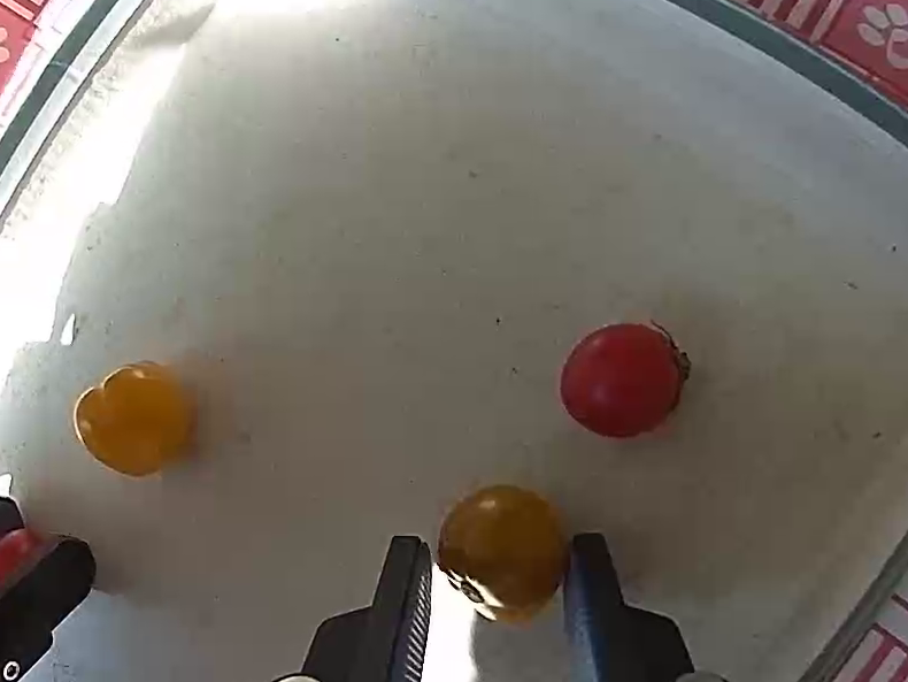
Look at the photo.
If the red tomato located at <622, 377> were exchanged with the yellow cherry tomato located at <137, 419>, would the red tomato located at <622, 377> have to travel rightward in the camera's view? no
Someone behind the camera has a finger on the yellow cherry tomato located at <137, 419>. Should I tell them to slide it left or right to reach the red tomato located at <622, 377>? right
